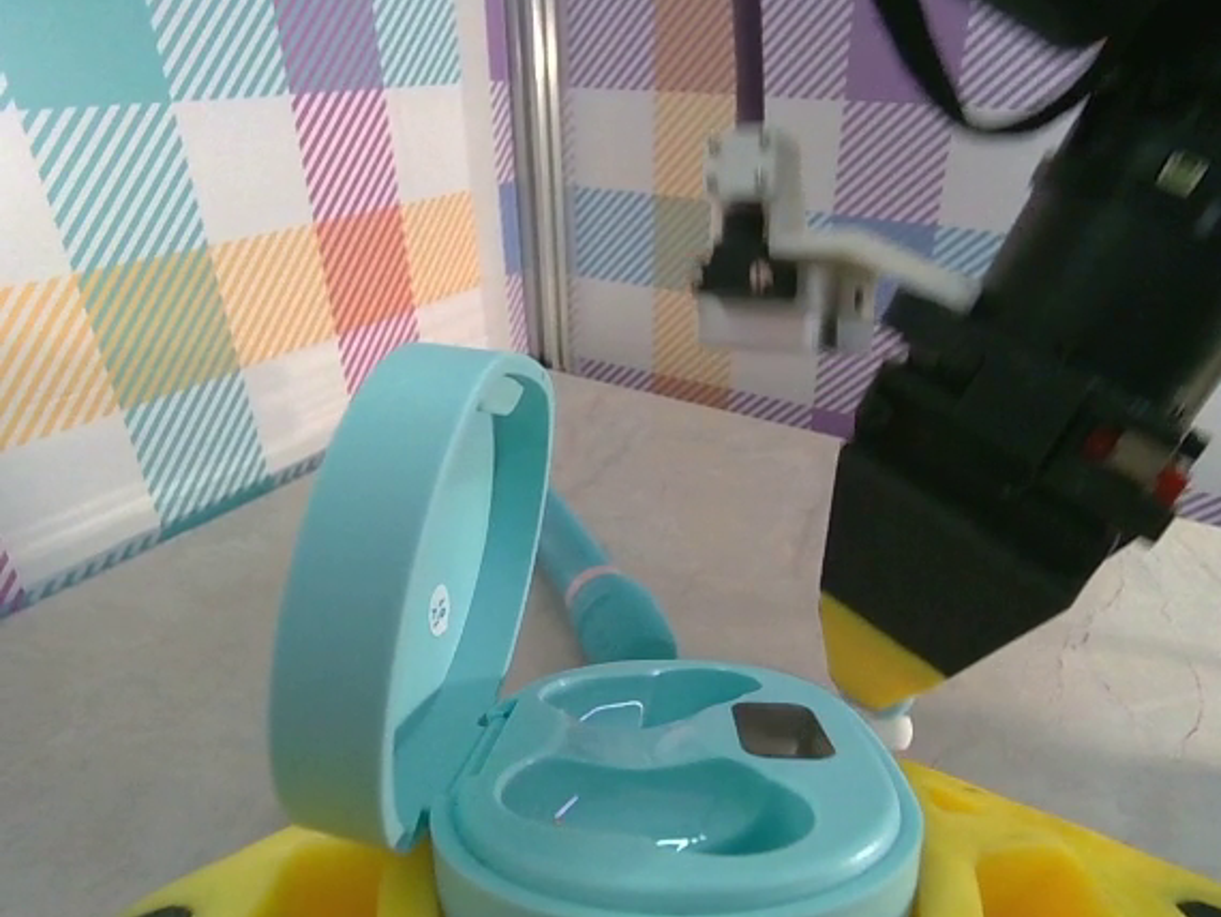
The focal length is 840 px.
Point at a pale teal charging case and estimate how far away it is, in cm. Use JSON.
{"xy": [763, 866], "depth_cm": 5.3}
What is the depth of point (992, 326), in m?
0.182
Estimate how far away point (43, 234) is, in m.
0.476
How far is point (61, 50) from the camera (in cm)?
46.4
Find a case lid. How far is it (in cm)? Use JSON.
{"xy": [412, 570], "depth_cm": 4.9}
